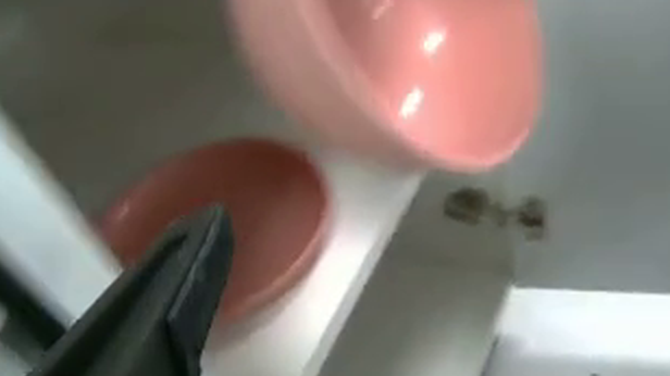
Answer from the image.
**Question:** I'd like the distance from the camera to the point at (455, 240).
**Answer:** It's 28.7 in away.

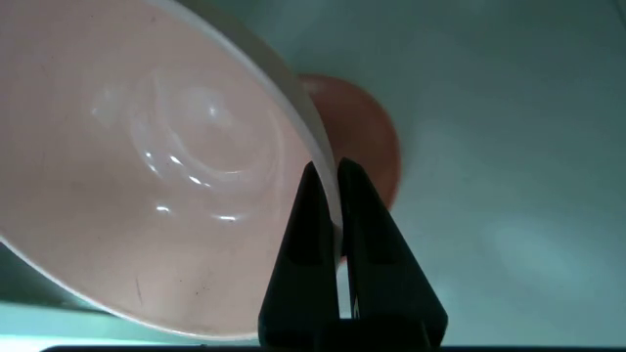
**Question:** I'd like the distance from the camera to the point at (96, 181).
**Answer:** It's 6.2 in away.

